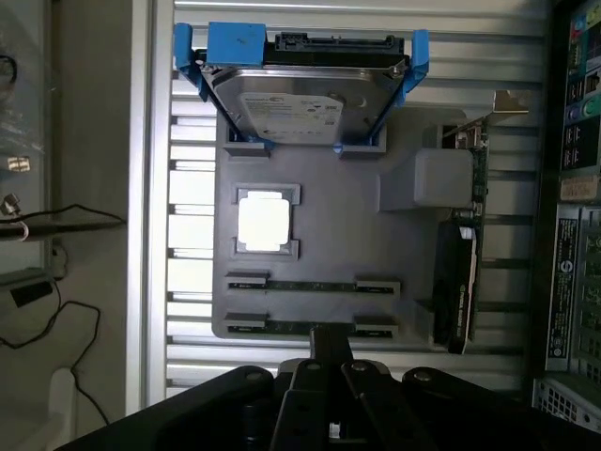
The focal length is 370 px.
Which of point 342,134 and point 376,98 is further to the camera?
point 342,134

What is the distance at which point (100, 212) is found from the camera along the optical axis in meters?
1.156

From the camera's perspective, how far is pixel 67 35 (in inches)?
44.72

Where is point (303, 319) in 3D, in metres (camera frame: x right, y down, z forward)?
(0.004, 0.079, 0.324)

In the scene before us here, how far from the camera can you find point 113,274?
3.871 feet

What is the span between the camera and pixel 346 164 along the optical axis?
319mm

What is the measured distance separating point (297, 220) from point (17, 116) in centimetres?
111.1

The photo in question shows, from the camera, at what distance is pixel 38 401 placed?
120.3 cm

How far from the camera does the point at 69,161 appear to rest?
45.23 inches

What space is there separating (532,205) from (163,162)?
1.088ft

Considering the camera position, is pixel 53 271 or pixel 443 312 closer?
pixel 443 312

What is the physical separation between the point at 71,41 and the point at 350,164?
1231 mm

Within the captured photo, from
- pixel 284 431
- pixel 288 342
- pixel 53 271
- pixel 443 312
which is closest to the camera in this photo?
pixel 284 431

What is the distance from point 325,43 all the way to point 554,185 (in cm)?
24.7

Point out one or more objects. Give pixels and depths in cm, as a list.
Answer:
- square processor chip (265,222): 30.8 cm
- silver hard drive (310,102): 21.1 cm
- moulded grey fixture tray (330,236): 32.1 cm
- ram (298,328): 32.3 cm

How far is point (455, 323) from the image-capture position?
252mm

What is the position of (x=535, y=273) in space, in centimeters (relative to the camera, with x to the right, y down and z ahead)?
(20.3, 3.8, 31.5)

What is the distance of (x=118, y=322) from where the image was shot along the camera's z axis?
1186mm
